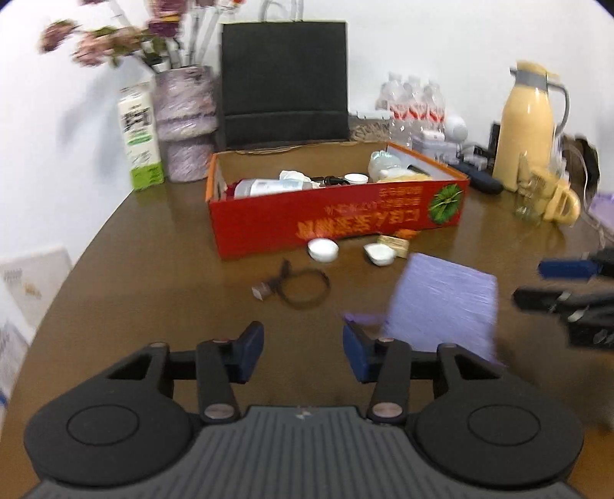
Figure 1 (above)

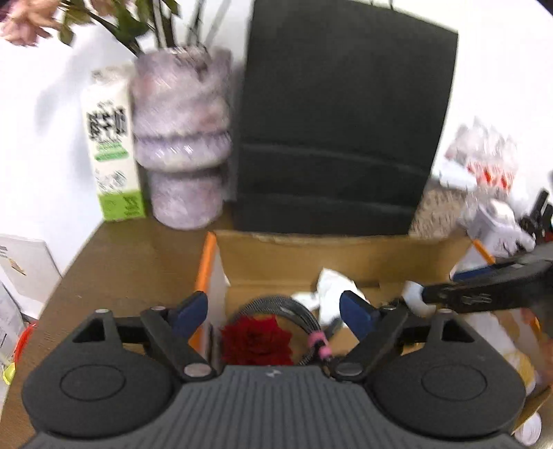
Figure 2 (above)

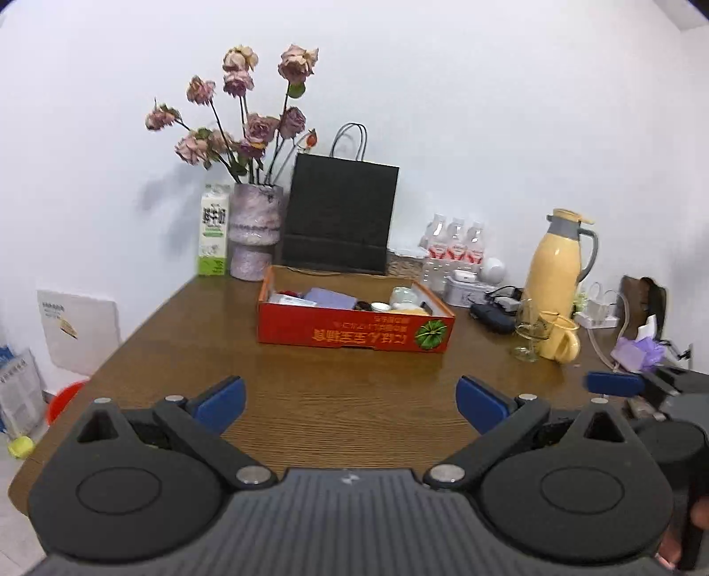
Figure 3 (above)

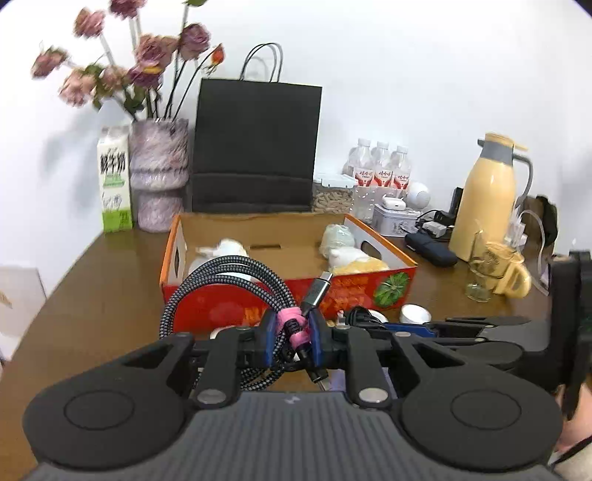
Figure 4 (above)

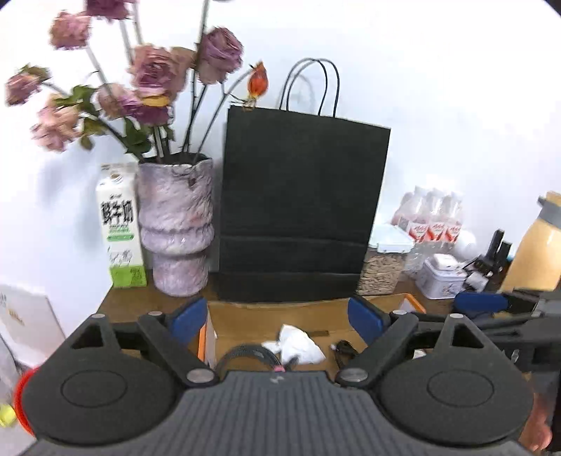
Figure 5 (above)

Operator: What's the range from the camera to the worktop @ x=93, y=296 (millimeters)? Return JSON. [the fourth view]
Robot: {"value_mm": 319}
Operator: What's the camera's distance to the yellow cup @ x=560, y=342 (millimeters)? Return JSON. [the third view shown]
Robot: {"value_mm": 573}
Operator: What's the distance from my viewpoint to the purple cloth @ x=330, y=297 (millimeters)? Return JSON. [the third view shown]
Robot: {"value_mm": 684}
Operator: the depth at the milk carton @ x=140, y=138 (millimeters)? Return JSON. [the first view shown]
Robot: {"value_mm": 487}
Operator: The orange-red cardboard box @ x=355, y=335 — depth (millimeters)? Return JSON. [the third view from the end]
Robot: {"value_mm": 528}
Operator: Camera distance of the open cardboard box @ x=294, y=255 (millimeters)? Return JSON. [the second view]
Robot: {"value_mm": 255}
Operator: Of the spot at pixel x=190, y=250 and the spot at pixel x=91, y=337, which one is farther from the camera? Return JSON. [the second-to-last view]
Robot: {"value": "spot at pixel x=190, y=250"}
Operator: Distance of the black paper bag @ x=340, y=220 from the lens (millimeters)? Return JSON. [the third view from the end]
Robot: {"value_mm": 778}
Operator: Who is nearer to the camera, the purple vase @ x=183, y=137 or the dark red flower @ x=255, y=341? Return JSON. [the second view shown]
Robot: {"value": "dark red flower"}
